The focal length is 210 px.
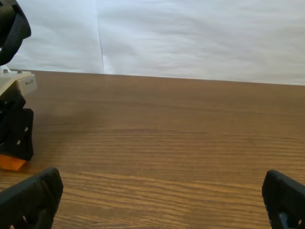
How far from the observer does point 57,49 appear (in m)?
0.633

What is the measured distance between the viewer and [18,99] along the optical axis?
27.8 centimetres

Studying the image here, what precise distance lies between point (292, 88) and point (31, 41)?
0.778 m

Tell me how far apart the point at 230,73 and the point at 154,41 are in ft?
0.785

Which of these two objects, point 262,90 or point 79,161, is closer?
point 79,161

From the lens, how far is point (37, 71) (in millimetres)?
668

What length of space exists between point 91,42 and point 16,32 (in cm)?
38.5

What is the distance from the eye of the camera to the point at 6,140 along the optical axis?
0.258 metres

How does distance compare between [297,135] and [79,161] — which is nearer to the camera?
[79,161]

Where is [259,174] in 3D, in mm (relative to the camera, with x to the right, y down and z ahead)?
(168, 94, 316)

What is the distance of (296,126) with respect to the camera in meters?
0.425

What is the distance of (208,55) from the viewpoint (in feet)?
1.925

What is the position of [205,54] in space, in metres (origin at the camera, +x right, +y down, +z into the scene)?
(0.151, -0.170, 0.586)

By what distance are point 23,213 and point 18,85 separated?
27.1 centimetres

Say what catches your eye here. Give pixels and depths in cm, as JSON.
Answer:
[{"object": "white arm housing", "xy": [14, 80], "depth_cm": 28.9}]

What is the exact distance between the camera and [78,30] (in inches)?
23.41

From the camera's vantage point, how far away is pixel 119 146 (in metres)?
0.376

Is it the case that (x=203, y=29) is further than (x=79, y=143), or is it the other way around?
(x=203, y=29)
